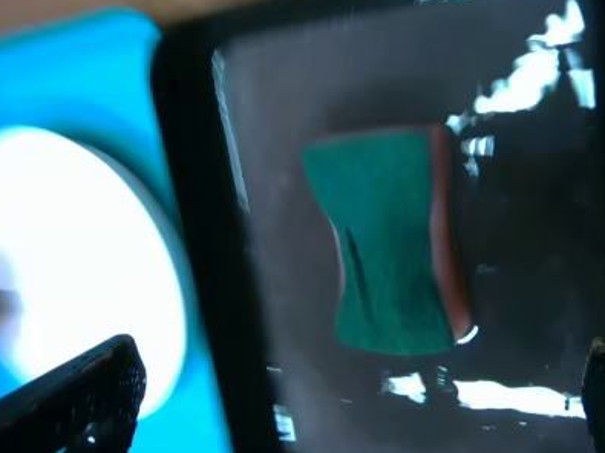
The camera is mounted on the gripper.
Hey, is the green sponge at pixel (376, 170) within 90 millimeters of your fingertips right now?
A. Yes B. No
B
